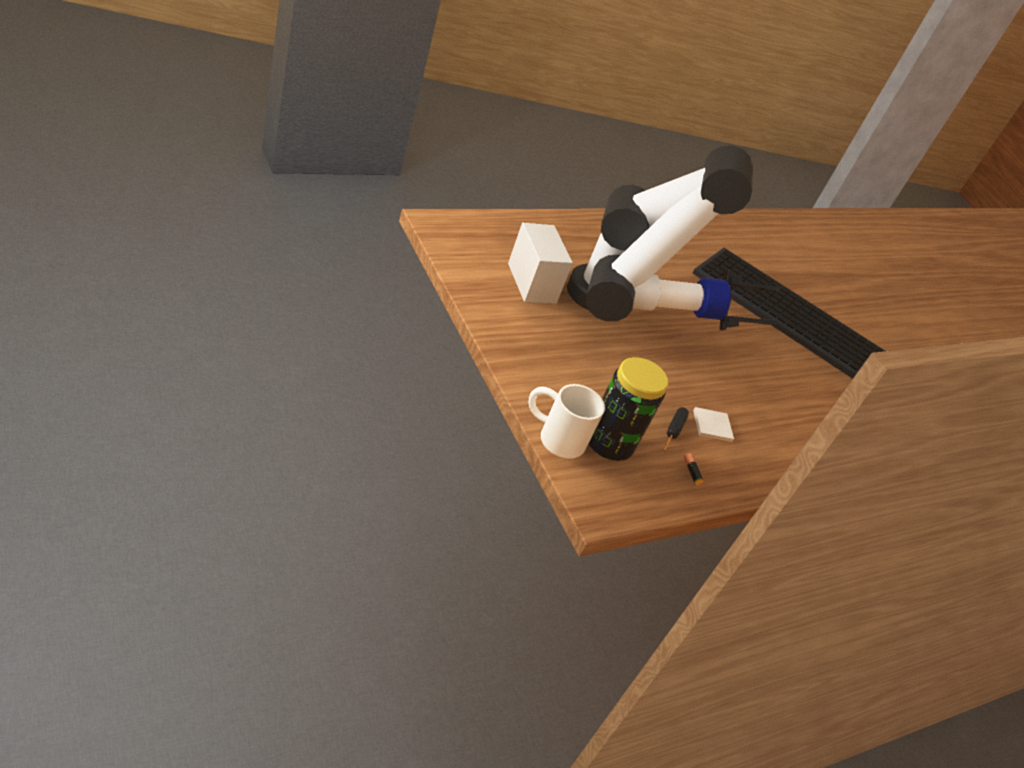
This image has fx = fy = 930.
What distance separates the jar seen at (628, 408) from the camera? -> Close to 1.27m.
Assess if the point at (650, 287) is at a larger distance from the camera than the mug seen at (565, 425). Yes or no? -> yes
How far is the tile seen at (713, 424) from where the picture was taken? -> I'd say 1.46m.
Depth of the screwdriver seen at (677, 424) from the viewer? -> Depth: 1.41m.
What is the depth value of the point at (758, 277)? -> 1.80m.
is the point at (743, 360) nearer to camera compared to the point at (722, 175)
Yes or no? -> no
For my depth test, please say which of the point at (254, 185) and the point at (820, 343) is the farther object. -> The farther one is the point at (254, 185).
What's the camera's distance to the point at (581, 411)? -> 1.34m, roughly.
